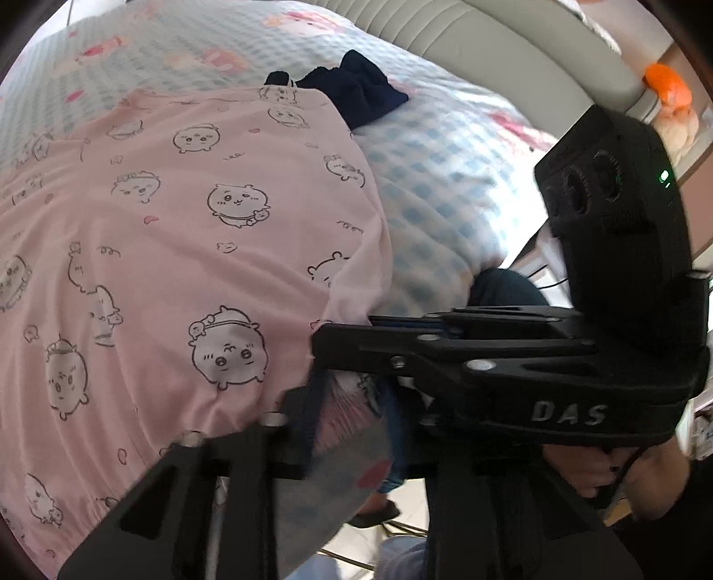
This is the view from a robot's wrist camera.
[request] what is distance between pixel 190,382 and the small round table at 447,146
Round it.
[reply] no small round table visible
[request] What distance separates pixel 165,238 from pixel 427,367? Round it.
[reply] approximately 0.16 m
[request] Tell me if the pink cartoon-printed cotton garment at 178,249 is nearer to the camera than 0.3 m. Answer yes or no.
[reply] yes
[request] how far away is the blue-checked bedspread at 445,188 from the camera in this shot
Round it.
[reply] approximately 0.26 m
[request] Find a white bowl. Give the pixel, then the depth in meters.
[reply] not in frame
